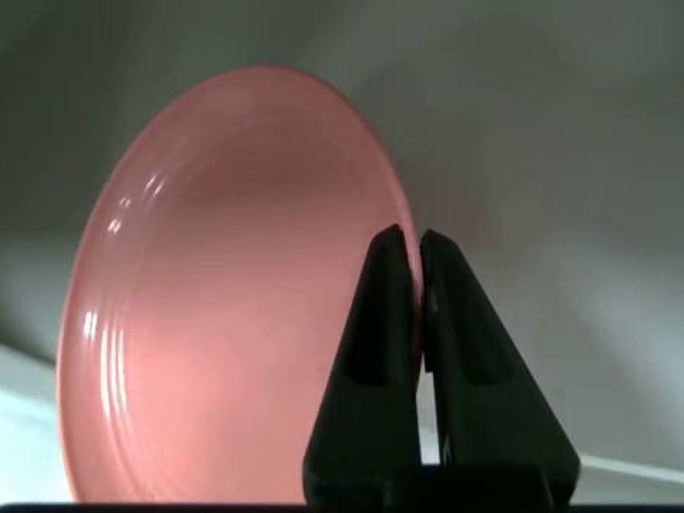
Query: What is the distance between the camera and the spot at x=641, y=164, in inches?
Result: 6.8 inches
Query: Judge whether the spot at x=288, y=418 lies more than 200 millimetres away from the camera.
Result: no
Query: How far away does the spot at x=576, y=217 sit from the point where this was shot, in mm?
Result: 174 millimetres
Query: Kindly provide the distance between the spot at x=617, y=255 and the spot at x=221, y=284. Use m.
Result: 0.144 metres
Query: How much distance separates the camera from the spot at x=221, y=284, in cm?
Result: 17.2 centimetres
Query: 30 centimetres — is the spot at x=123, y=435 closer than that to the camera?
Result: yes
